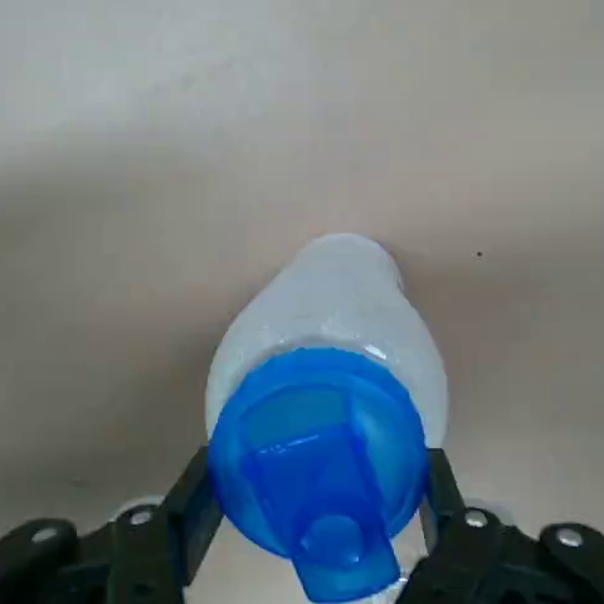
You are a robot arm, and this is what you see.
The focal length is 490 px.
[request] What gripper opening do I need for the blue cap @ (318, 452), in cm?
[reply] 5.9 centimeters, roughly.
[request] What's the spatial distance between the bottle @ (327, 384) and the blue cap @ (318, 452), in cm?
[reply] Around 1.8 centimeters, point to point.
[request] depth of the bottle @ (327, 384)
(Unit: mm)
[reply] Roughly 132 millimeters.
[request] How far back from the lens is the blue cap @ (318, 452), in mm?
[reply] It's about 126 millimeters away.
